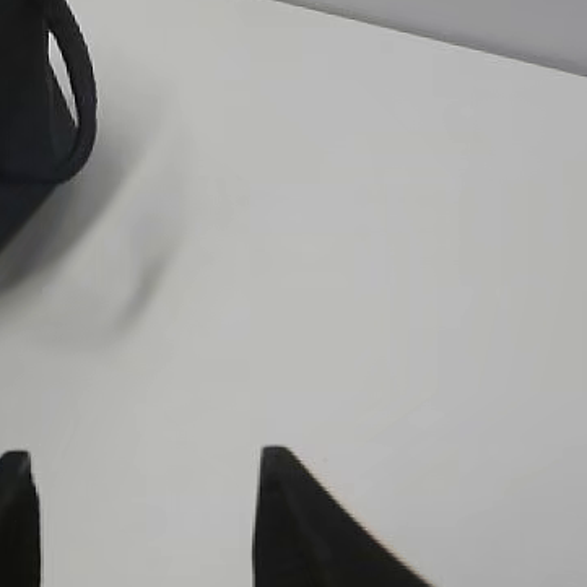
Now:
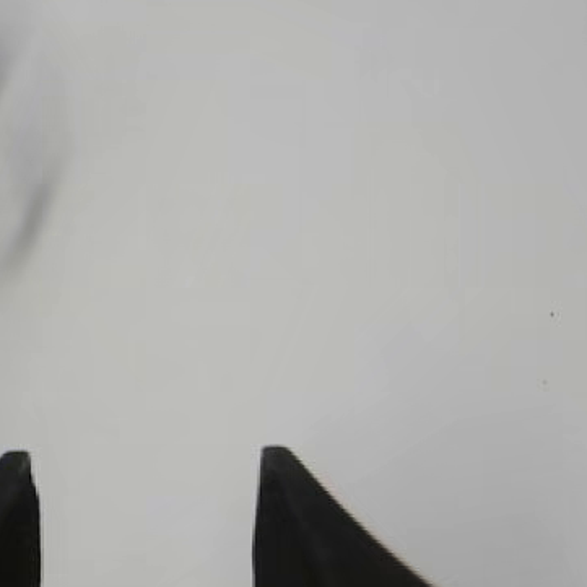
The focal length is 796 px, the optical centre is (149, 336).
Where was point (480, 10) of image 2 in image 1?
[575, 148]
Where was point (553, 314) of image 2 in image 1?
out of view
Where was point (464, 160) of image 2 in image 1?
[539, 287]
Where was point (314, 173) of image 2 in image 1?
[397, 281]
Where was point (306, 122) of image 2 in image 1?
[396, 234]
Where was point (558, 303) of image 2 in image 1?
out of view
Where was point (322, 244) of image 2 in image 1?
[395, 348]
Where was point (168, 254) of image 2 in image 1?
[255, 338]
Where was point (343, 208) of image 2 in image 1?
[419, 318]
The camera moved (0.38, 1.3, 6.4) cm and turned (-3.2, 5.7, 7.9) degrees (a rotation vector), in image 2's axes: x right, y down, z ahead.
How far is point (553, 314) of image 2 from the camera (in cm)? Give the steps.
In image 1: out of view, so can't triangulate
Estimated depth ≈ 42.5 cm
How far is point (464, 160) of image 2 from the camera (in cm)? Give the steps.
In image 1: (539, 287)
Lens distortion: small
With the camera's turn undone = (539, 287) rotated by (3.2, -5.7, -7.9) degrees = (435, 199)
Disparity in y = 199 - 160 = 39 px
Pixels from centre = 199 - 336 = -137 px
Depth = (focal length · move down - pixels from centre · move ahead) / disparity = (796 · 1.3 - (-137) · 6.4) / 39 = (1034.8 - (-876.8)) / 39 = 1911.6 / 39 = 49.0 cm
